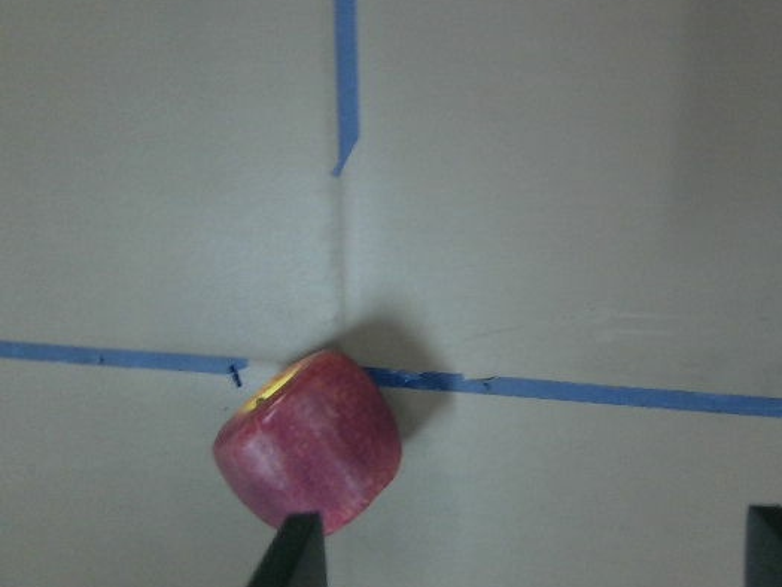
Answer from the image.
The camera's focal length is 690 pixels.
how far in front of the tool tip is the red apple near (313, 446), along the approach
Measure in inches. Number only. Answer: 4.7
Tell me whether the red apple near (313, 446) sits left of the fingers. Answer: Yes.
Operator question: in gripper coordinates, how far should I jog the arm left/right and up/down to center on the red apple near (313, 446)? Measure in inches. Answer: 3.1 left, 1.0 down
